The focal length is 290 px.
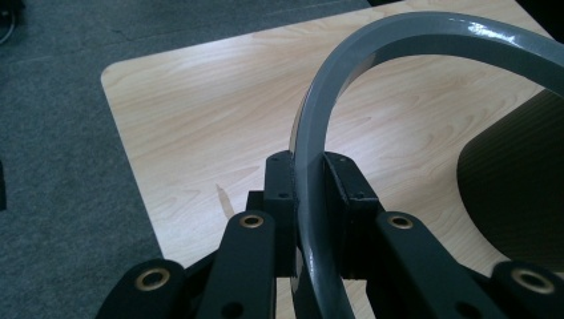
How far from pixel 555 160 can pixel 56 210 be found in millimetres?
1114

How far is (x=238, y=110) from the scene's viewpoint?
363 millimetres

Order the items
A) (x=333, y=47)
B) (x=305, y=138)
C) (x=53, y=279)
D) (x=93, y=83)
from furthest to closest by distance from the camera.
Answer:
(x=93, y=83), (x=53, y=279), (x=333, y=47), (x=305, y=138)

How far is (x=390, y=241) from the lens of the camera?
6.4cm

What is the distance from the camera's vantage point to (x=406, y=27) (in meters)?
0.143

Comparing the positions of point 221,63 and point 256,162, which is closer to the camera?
point 256,162

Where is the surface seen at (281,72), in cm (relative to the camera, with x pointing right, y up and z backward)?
(-0.1, 12.2, -40.3)

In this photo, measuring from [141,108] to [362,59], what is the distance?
0.290 metres

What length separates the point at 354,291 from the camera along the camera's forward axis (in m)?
0.306

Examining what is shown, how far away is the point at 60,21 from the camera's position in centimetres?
113.4

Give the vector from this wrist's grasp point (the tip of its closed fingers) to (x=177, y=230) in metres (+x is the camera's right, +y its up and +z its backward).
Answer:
(-0.115, -0.064, -0.178)

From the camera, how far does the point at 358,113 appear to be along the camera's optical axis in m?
0.399

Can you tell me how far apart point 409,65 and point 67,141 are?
3.417ft

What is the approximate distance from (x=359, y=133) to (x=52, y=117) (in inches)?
41.88

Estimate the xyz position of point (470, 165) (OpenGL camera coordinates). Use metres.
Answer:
(0.247, -0.008, -0.376)

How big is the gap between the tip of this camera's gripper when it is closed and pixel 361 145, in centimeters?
28.2

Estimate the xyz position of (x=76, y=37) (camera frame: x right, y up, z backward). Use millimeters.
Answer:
(-803, 477, -1120)

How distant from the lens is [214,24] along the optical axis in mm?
1294

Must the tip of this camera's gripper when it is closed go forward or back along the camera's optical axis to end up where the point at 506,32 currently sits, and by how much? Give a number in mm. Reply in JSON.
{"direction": "forward", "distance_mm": 35}

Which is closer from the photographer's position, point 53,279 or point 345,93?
point 345,93

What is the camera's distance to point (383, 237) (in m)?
0.067

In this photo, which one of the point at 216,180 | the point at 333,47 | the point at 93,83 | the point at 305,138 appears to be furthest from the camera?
the point at 93,83

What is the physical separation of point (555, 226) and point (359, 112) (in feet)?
0.786

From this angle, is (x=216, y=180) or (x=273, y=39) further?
(x=273, y=39)

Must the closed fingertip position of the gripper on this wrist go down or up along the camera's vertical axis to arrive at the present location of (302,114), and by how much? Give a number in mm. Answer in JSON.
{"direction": "up", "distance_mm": 24}

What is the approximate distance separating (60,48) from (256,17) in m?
0.808

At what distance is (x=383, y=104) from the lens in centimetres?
41.6
